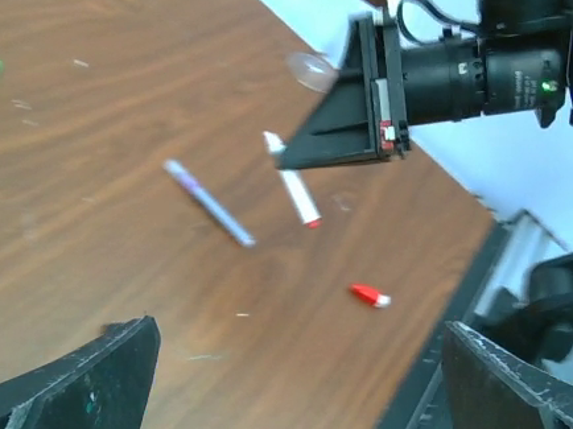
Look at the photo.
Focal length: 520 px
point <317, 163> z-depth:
40.1 centimeters.
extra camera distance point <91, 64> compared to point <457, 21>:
22.1 centimeters.
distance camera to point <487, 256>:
69.6 centimeters.
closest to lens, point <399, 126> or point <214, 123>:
Point <399, 126>.
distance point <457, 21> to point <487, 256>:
41.6 centimeters.
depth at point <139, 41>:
64.4 centimeters.
